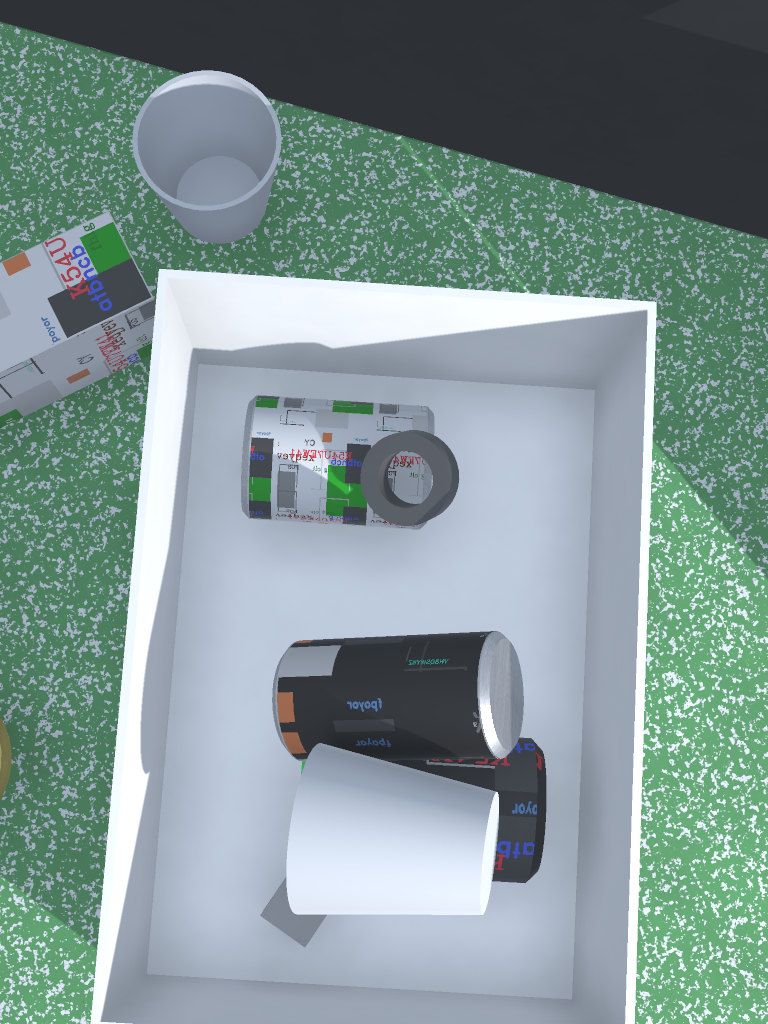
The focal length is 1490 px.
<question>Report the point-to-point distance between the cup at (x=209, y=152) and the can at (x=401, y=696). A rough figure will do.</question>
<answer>The real-world distance between the cup at (x=209, y=152) and the can at (x=401, y=696) is approximately 397 mm.</answer>
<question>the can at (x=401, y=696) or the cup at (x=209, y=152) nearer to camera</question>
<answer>Comparing the can at (x=401, y=696) and the cup at (x=209, y=152), the smaller distance from the camera belongs to the can.</answer>
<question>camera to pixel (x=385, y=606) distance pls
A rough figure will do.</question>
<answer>Pixel (x=385, y=606) has a depth from the camera of 914 mm.</answer>
